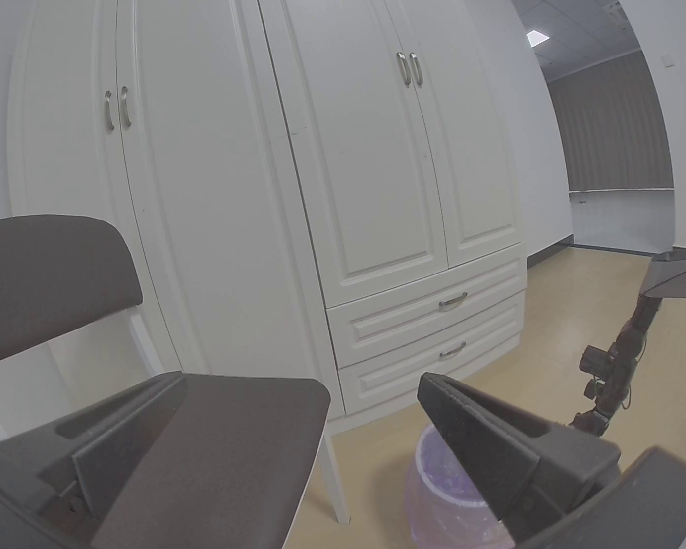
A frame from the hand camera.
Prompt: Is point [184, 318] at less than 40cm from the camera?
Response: no

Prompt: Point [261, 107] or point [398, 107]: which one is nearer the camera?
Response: point [261, 107]

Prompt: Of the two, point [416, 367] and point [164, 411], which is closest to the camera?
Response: point [164, 411]

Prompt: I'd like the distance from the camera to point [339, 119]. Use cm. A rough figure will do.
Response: 58cm

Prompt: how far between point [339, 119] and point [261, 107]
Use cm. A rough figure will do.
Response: 20cm

